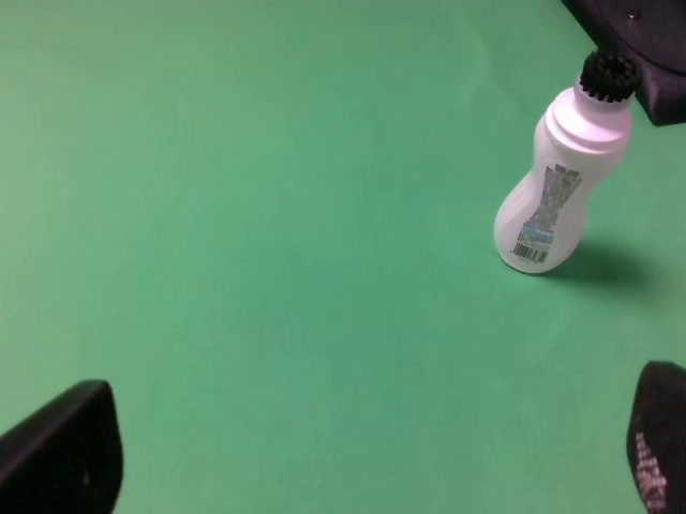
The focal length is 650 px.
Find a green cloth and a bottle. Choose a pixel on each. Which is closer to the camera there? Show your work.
Green cloth: at (253, 190), depth ≈ 40.7 cm
Bottle: at (584, 127), depth ≈ 28.5 cm
Depths: 28.5 < 40.7
Answer: bottle
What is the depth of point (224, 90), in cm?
44.6
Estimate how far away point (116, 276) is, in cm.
37.6
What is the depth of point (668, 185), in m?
0.413
